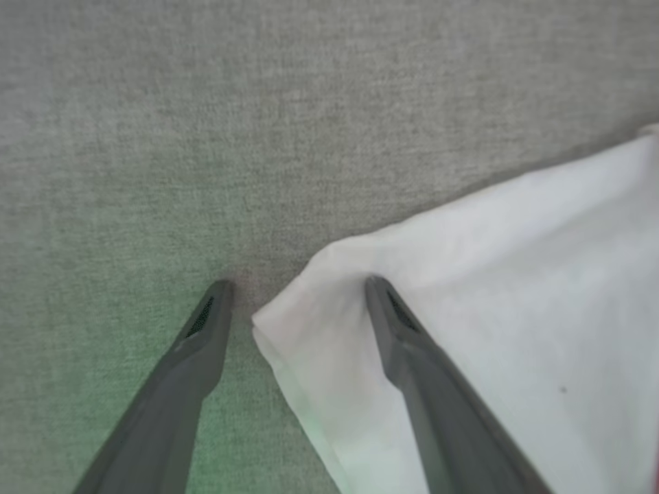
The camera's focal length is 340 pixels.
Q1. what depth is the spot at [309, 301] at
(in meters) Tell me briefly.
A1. In camera coordinates, the spot at [309, 301] has a depth of 0.101 meters.

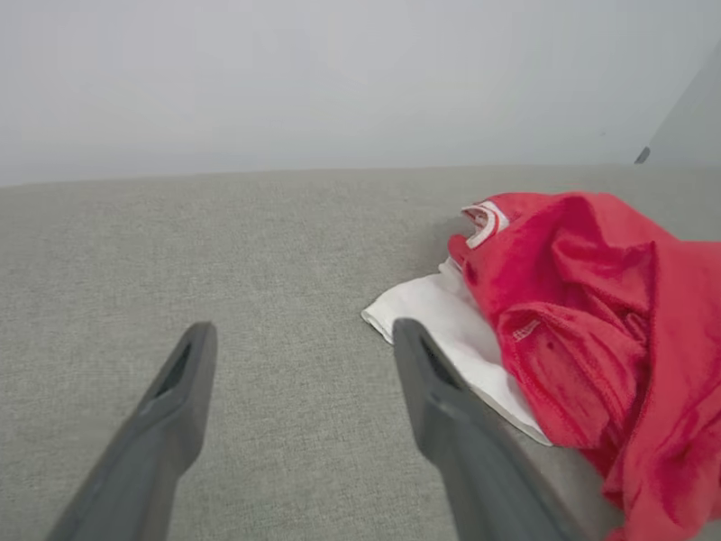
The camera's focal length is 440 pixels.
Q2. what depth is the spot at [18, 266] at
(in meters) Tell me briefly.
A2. In camera coordinates, the spot at [18, 266] has a depth of 0.293 meters.

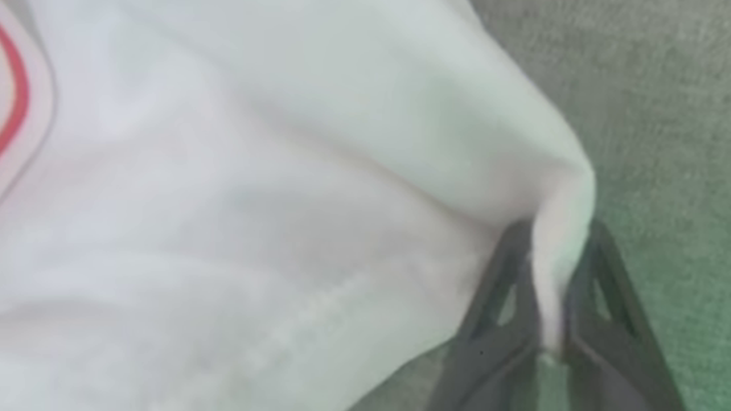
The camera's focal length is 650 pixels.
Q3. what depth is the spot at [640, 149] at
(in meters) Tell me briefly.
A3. In camera coordinates, the spot at [640, 149] has a depth of 0.096 meters.

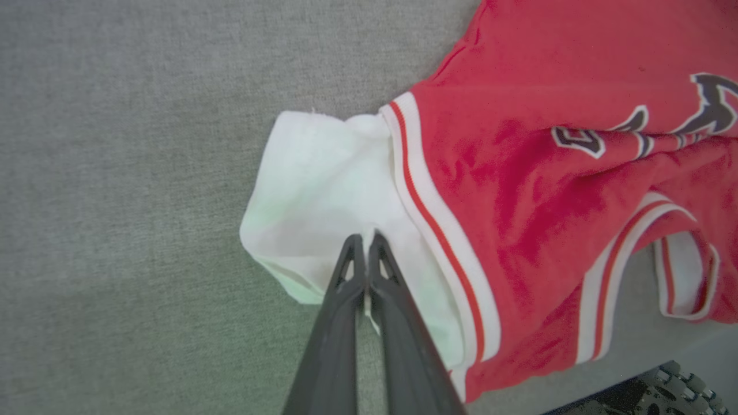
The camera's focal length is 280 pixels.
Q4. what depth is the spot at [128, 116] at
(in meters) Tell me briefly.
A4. In camera coordinates, the spot at [128, 116] has a depth of 0.128 meters.

